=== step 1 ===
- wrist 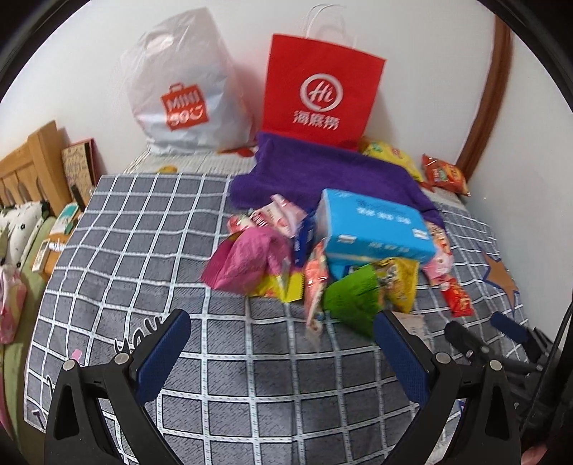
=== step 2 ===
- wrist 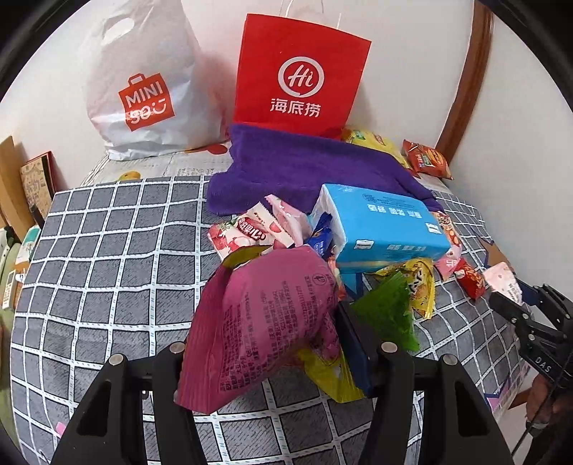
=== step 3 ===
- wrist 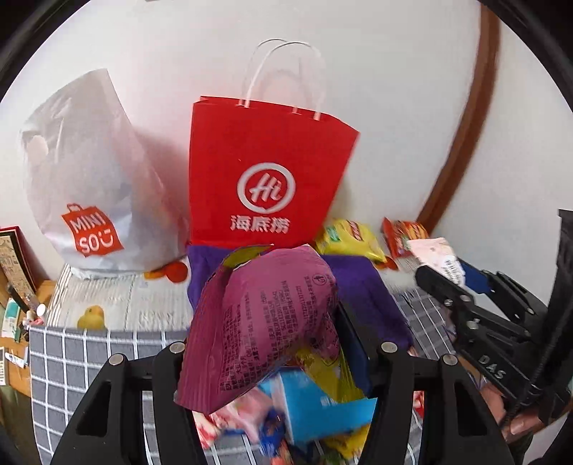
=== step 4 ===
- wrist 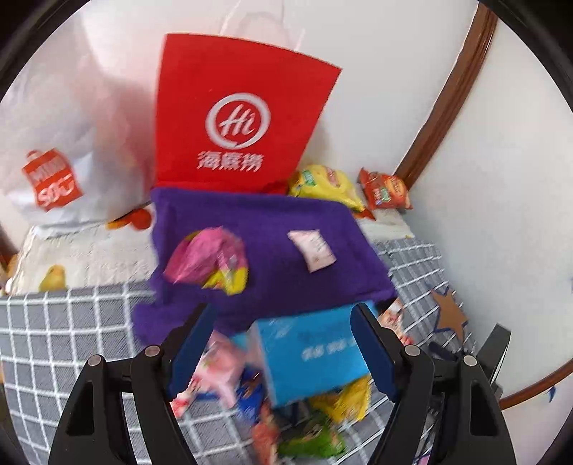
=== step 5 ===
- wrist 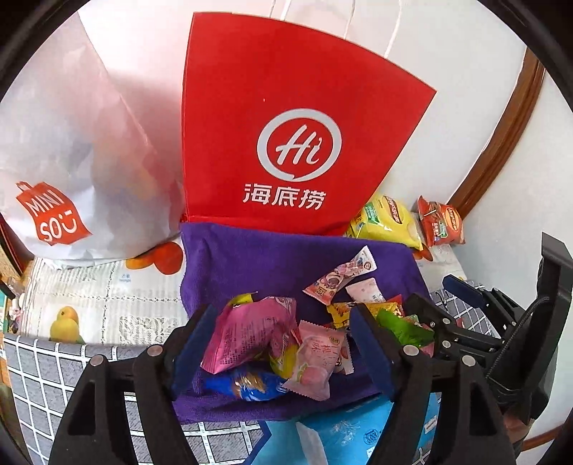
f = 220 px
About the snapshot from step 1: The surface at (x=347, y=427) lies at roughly 0.145m from the camera.
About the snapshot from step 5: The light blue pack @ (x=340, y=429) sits 0.137m from the camera.
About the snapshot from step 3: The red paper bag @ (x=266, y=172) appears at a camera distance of 0.297m.
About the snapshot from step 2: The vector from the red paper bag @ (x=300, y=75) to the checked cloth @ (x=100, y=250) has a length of 0.413m.
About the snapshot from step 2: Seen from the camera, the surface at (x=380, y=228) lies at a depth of 0.195m.
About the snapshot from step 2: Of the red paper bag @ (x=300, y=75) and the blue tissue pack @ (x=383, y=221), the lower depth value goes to the blue tissue pack.
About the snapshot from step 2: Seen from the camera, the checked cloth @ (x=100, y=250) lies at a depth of 0.184m.
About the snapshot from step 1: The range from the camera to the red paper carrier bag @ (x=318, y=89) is 0.355m.
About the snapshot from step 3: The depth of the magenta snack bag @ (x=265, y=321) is 0.074m.
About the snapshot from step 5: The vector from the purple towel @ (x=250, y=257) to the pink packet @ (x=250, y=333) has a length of 0.119m.
